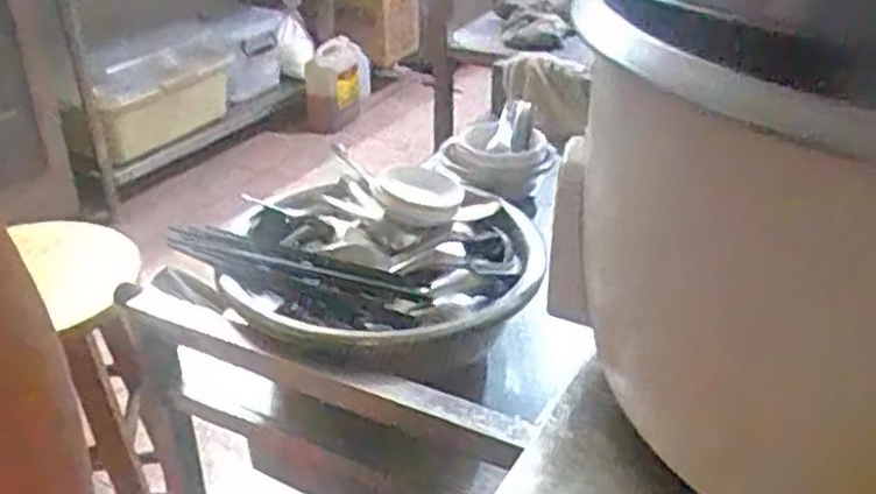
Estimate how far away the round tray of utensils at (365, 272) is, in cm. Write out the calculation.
Opposite edges: (171, 227), (531, 299)
True size ~ 35.7 cm
Apparent size = sqrt((531 - 171)**2 + (299 - 227)**2) = 367 px
Focal length ~ 870 px
Distance from the camera = focal length * true size / apparent size = 870 * 35.7 / 367 = 84.6 cm
